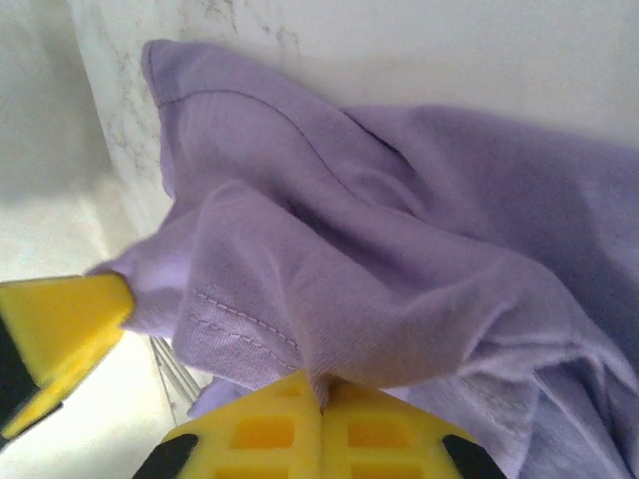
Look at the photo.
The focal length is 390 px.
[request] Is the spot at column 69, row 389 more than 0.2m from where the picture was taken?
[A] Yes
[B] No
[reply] [B] No
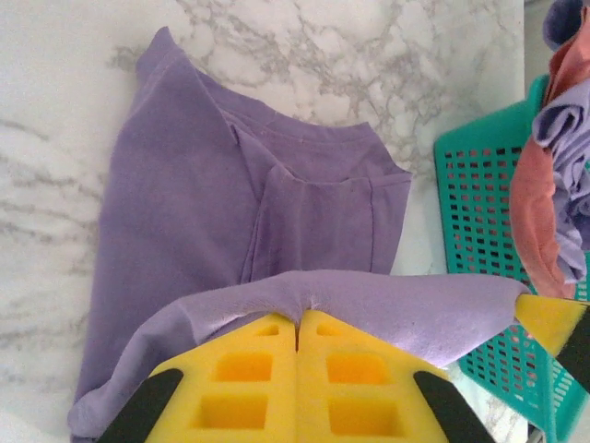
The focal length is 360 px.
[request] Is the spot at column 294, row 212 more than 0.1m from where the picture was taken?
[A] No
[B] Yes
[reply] [B] Yes
